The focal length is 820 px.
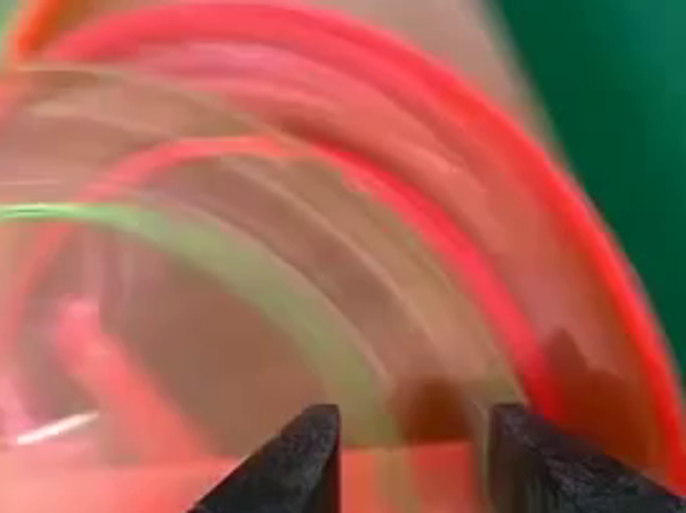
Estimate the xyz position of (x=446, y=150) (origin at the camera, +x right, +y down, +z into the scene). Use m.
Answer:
(0.014, -0.014, 0.113)

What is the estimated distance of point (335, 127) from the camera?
11.9 centimetres

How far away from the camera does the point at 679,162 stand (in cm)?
23.8

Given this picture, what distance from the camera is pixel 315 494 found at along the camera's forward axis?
7.7 cm

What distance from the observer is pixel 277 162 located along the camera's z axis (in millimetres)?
122

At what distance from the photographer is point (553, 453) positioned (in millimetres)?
88

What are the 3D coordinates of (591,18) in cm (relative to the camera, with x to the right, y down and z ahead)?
(7.5, -7.2, 25.2)

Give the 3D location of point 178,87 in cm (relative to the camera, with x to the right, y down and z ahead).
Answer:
(-2.6, -2.6, 12.9)

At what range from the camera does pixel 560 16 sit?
257mm

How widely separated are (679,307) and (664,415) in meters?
0.14

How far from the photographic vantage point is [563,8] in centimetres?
25.6

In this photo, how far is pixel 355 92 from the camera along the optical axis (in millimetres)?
118

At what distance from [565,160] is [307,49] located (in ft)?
0.51

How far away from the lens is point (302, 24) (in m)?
0.12
